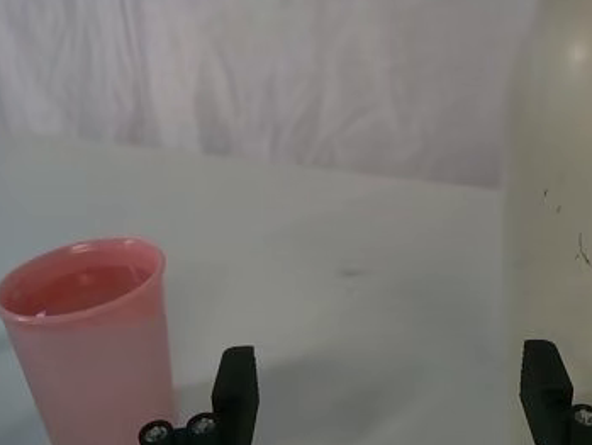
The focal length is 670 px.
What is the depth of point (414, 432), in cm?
30.0
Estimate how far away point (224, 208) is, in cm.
56.6
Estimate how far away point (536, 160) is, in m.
0.178
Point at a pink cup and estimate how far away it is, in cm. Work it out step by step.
Position in the image: (80, 345)
Edges: (21, 364), (169, 353)
Size in the image = sqrt((169 - 21)^2 + (364 - 353)^2) = 148 px
Actual size ≈ 5.7 cm
Depth = focal length * actual size / size in the image = 670 * 5.7 / 148 = 25.8 cm
